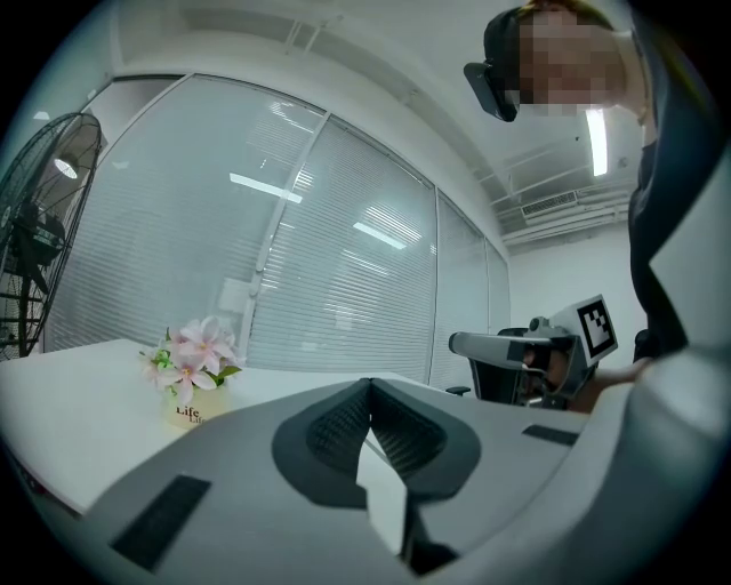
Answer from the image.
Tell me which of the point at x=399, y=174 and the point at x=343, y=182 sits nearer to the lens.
point at x=343, y=182
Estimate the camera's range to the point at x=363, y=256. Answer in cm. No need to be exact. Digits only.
90
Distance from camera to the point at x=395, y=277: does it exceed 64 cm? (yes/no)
yes
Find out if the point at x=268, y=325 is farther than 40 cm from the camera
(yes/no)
yes
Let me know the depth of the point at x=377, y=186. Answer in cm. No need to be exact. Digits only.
102
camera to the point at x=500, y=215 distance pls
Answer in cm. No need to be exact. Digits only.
246
